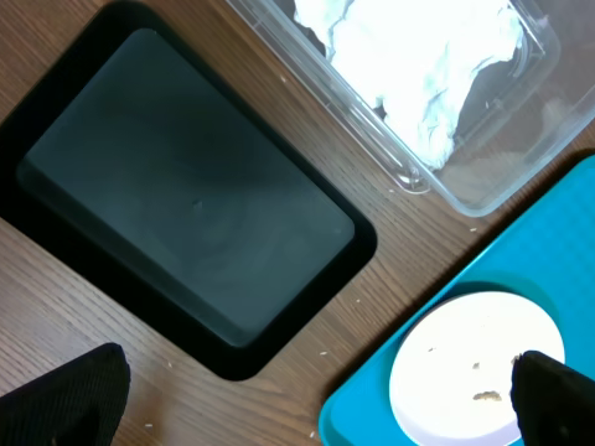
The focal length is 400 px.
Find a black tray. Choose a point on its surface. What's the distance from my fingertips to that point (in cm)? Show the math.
Where the fingertips would meet: pixel (319, 367), depth ~ 9.5 cm
Black tray: pixel (132, 166), depth ~ 33.0 cm
Forward = object depth - fingertip depth = 33.0 - 9.5 = 23.5 cm
Right of the fingertips ~ -15.7 cm
Down from the fingertips ~ -8.2 cm
Straight-line distance = sqrt(forward**2 + right**2 + down**2) = sqrt(23.5**2 + (-15.7)**2 + (-8.2)**2) = 29.4 cm
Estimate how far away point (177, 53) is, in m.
0.32
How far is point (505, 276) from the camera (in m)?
0.41
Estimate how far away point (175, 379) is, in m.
0.38
